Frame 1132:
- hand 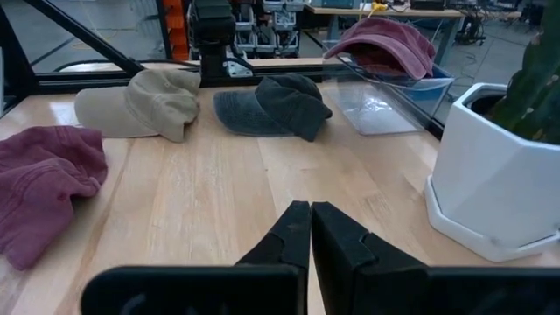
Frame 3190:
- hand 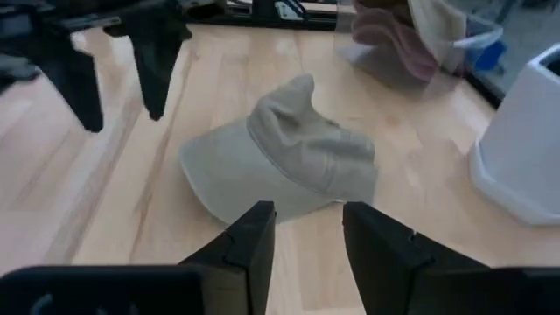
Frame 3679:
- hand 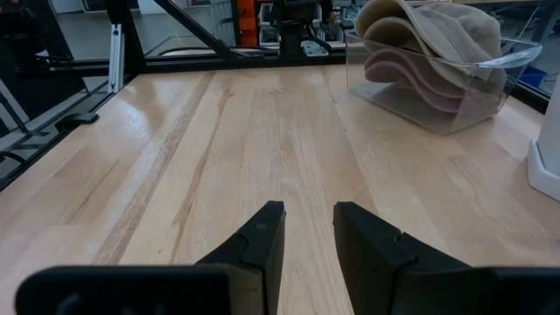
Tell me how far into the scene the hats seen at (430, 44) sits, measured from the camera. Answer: 13 inches
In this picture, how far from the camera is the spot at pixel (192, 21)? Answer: 23 inches
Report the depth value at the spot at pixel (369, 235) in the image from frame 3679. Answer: 3 inches
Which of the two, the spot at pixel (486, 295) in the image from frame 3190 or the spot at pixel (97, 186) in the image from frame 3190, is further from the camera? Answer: The spot at pixel (97, 186) in the image from frame 3190
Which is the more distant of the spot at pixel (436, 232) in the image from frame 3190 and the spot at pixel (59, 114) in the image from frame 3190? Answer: The spot at pixel (59, 114) in the image from frame 3190
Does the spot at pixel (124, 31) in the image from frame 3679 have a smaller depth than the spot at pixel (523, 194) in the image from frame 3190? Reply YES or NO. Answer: NO
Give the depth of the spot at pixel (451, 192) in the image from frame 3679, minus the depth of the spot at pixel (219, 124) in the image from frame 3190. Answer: -3 inches
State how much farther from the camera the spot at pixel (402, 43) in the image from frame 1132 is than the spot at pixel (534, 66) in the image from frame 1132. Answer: 8 inches
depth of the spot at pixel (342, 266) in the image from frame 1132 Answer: 3 inches
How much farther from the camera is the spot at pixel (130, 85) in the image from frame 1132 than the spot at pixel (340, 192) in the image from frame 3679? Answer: 6 inches
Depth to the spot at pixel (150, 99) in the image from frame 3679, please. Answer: 20 inches
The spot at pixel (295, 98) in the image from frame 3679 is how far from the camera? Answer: 20 inches
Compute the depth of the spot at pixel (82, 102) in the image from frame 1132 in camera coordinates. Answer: 17 inches
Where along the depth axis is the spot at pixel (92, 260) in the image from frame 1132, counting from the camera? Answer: 10 inches
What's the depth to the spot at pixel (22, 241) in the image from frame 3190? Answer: 9 inches
